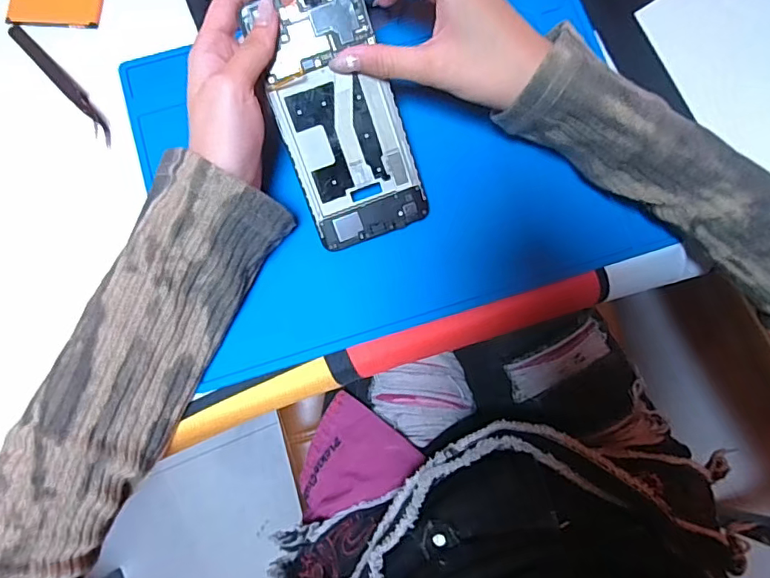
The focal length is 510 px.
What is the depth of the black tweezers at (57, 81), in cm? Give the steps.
Edges: (10, 24), (110, 134)
Real size across the line of sight ≈ 10.0 cm
Size in the image = √((110 - 10)² + (134 - 24)²) = 149 px
Depth = focal length × real size / size in the image = 510 × 10.0 / 149 = 34.2 cm
